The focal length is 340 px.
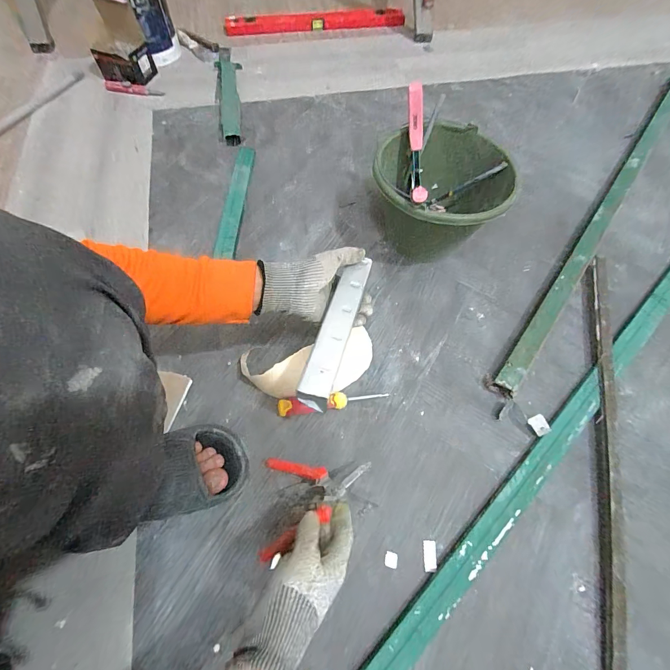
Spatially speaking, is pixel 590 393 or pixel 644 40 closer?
pixel 590 393

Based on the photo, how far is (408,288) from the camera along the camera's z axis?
0.685 m

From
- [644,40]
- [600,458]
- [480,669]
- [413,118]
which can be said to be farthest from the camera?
[644,40]

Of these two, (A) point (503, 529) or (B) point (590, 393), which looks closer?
(A) point (503, 529)

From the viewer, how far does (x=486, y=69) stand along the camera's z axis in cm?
102.9

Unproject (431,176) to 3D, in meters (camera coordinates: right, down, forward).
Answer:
(0.205, -0.339, 0.730)

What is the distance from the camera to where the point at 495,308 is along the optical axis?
66.9 centimetres

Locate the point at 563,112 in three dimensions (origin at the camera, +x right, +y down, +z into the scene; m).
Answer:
(0.661, -0.645, 0.990)

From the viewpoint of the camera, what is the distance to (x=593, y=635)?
0.446 m

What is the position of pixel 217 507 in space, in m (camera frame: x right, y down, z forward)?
(-0.170, 0.250, 0.495)

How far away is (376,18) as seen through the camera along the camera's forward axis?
117.2 centimetres

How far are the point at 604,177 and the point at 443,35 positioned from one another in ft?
2.472

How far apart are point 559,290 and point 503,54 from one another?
87.9cm

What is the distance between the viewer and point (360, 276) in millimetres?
506

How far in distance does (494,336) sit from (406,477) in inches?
12.15

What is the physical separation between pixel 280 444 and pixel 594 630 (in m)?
0.487

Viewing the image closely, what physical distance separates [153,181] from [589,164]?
1.055 meters

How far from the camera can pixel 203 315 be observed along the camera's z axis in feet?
1.356

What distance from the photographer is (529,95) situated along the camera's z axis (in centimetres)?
103.1

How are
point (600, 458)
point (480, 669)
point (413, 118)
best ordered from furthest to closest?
point (413, 118)
point (600, 458)
point (480, 669)

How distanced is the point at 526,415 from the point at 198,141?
95.3 centimetres

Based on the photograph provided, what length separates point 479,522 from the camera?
48.2cm

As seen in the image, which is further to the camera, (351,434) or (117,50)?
(117,50)
